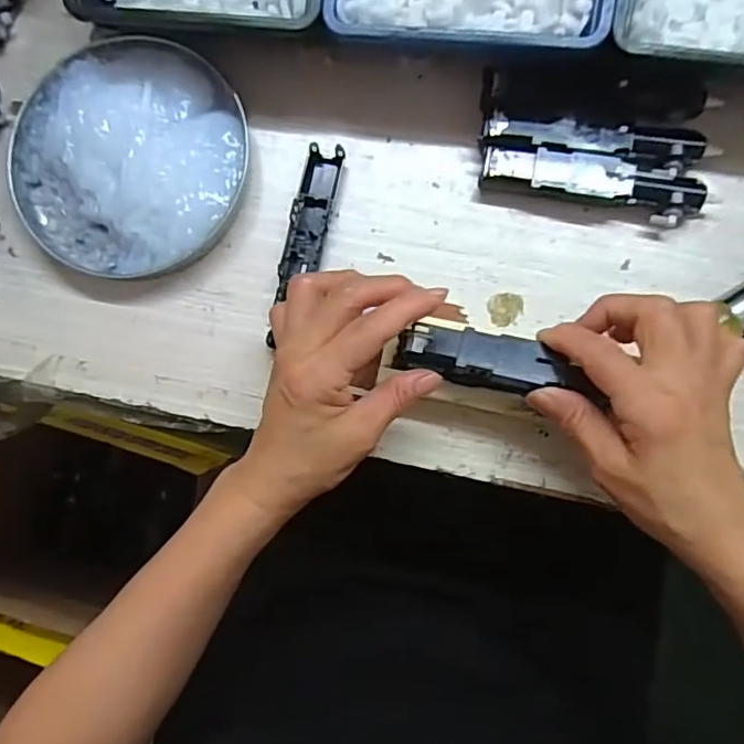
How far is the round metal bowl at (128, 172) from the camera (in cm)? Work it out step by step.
Opposite edges: (127, 35), (127, 280)
True size ≈ 14.6 cm
Size in pixels = 280 - 35 = 245 px
Focal length ≈ 620 px
Distance = focal length · true size / size in pixels = 620 · 14.6 / 245 = 36.9 cm
